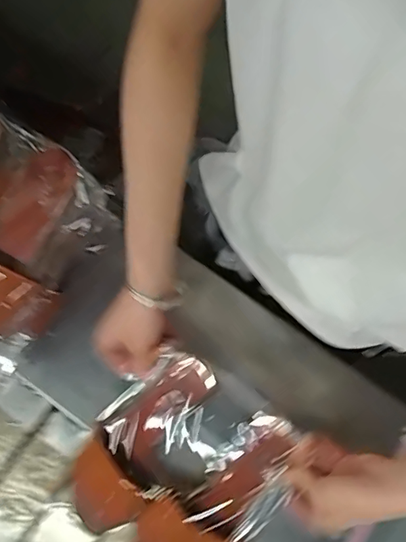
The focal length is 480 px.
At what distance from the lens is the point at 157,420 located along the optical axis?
1.559 feet

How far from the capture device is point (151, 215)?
44.6cm

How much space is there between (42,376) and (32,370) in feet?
0.046

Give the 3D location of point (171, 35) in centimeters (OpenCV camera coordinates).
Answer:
(-2.4, -17.8, 37.4)

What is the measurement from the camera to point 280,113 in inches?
12.13

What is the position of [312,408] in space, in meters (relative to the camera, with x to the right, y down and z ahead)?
(0.138, 0.175, 0.609)

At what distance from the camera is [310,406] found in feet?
2.005

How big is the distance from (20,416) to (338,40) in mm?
512

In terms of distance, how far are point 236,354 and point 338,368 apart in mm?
134

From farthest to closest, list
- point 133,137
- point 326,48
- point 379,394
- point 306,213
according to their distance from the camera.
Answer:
point 379,394 > point 133,137 > point 306,213 > point 326,48

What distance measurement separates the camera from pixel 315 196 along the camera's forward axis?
13.35 inches

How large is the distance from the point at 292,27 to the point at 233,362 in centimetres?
45.1

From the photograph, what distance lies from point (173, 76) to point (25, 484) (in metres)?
0.463

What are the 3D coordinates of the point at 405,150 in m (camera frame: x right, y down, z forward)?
(0.107, -0.064, 0.261)

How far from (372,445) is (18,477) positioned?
411mm

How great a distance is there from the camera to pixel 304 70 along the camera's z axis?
0.271 metres

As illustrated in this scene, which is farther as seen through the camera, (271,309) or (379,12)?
(271,309)

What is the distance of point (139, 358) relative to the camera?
489 mm

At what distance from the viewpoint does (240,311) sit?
66.1 cm

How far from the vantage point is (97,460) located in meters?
0.508

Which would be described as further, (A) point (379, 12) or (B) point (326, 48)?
(B) point (326, 48)

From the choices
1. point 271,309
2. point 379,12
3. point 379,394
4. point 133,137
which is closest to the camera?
point 379,12
